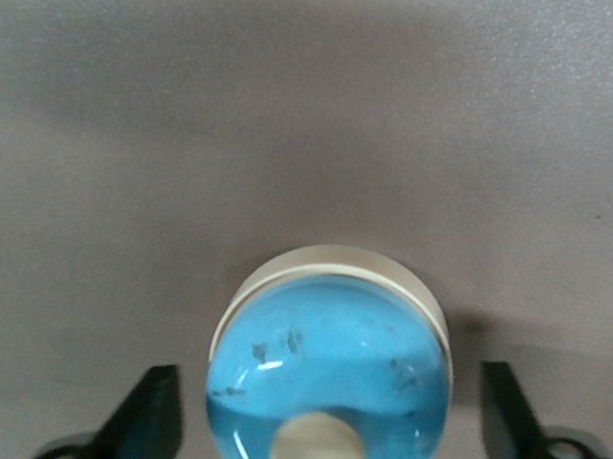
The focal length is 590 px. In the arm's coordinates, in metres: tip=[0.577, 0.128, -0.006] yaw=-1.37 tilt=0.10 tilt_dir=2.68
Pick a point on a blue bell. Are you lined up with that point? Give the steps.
Blue bell: pixel (329, 409)
Going straight down, the gripper lands at: (329, 380)
Offset right in the picture ~ 0.004 m
Offset up in the picture ~ 0.016 m, ignoring height (the point only appears below the landing spot because of the viewpoint)
Picture right, in the arm's axes = (cos(yaw), sin(yaw)) = (cos(-1.37), sin(-1.37)) = (0.199, -0.980)
Picture up, in the arm's axes = (-sin(yaw), cos(yaw)) = (0.980, 0.199)
Move = offset right * picture right + offset up * picture up = 0.004 * (0.199, -0.980) + 0.016 * (0.980, 0.199) = (0.016, -0.001) m
Goal = tip + move = (0.577, 0.128) + (0.016, -0.001) = (0.593, 0.127) m
Length of the move = sqrt(0.016**2 + (-0.001)**2) = 0.016 m
Lined up (within 0.02 m)? 0.016 < 0.02, so yes
